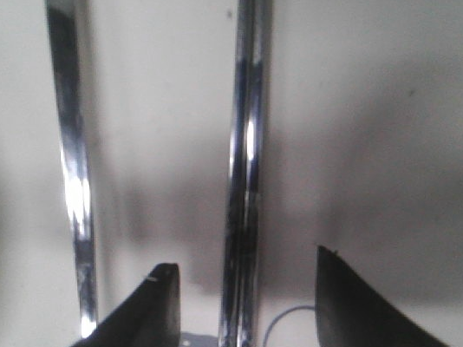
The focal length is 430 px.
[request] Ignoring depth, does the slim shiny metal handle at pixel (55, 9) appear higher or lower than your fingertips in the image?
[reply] Higher
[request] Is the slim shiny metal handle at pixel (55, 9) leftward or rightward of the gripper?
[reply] Left
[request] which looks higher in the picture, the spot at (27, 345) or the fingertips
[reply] The fingertips
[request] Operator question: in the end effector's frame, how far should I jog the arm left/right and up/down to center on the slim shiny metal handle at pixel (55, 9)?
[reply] Left by 2.1 inches / up by 2.8 inches
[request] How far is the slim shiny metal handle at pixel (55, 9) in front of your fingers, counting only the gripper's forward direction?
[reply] 1 inch
